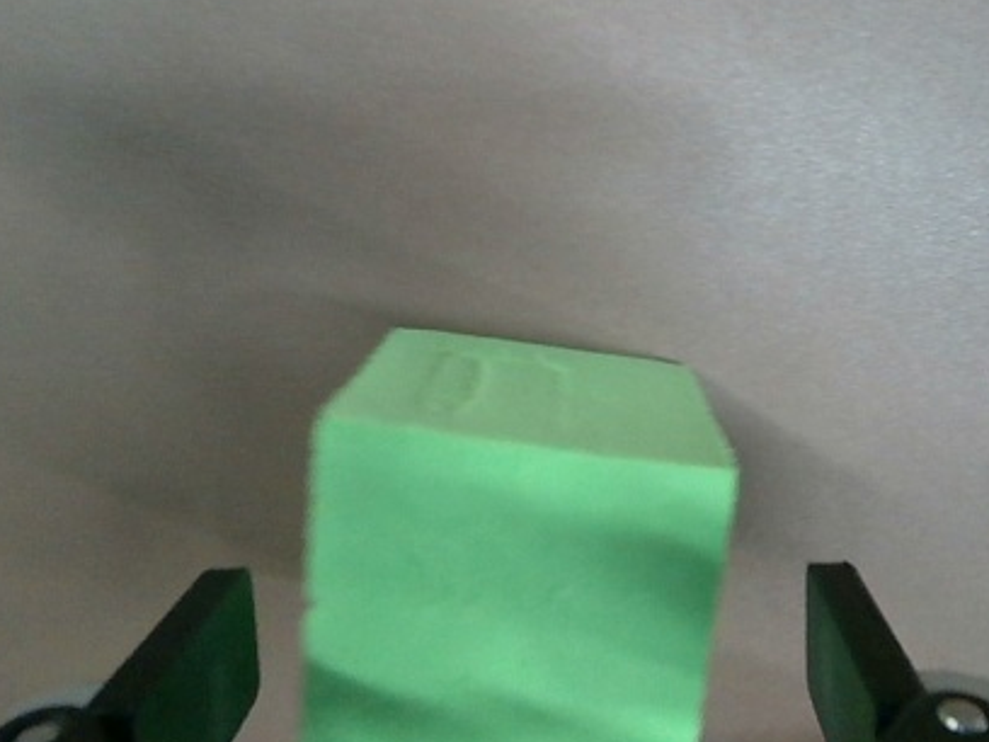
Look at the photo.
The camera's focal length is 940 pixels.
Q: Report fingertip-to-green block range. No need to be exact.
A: approx. 4 cm
